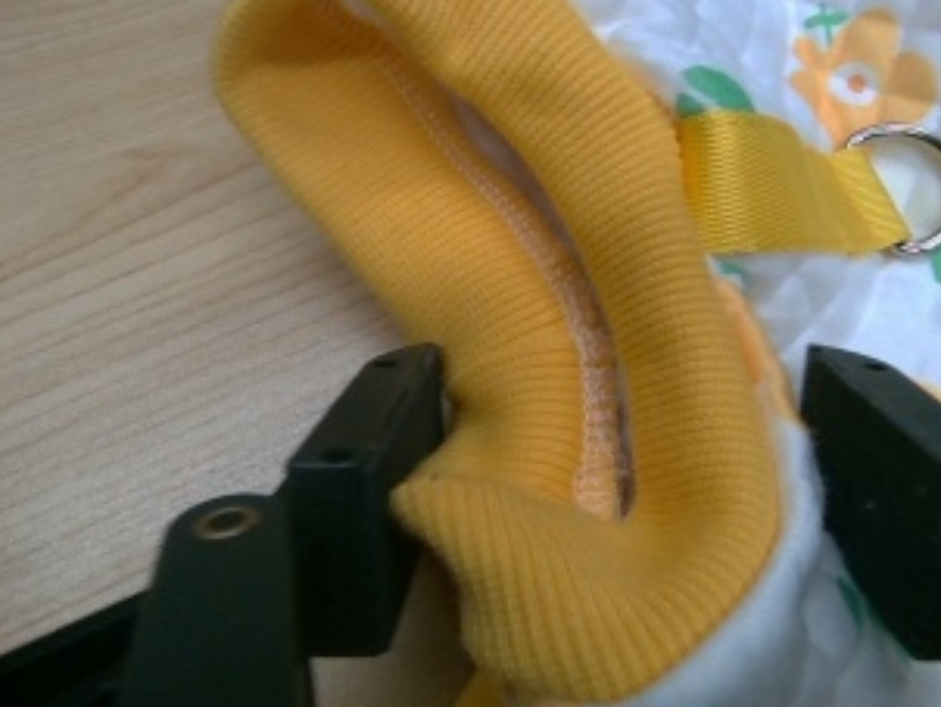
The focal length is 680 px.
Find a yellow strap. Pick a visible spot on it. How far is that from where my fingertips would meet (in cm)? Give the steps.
Where the fingertips would meet: at (612, 403), depth: about 11.4 cm
Yellow strap: at (780, 197), depth: about 9.6 cm
Forward = object depth - fingertip depth = 9.6 - 11.4 = -1.8 cm
Right of the fingertips: about 2.3 cm
Down from the fingertips: about -3.0 cm
Straight-line distance = sqrt(forward^2 + right^2 + down^2) = sqrt((-1.8)^2 + 2.3^2 + (-3.0)^2) = 4.2 cm
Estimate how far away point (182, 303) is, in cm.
11.5
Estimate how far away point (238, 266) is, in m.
0.119
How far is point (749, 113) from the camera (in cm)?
9.4
